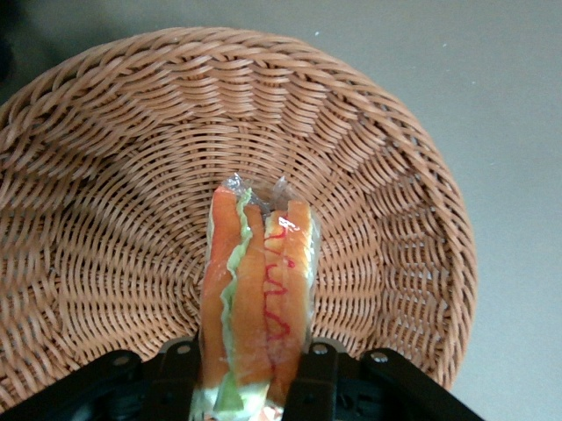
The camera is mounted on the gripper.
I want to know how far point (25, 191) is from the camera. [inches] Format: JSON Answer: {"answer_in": 7.1}
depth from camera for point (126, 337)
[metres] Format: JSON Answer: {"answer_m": 0.221}
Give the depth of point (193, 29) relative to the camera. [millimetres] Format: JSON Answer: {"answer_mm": 161}
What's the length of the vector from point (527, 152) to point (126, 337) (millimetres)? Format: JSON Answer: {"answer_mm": 312}
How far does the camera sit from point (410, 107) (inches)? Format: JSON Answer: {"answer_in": 9.2}
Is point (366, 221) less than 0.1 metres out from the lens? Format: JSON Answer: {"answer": false}
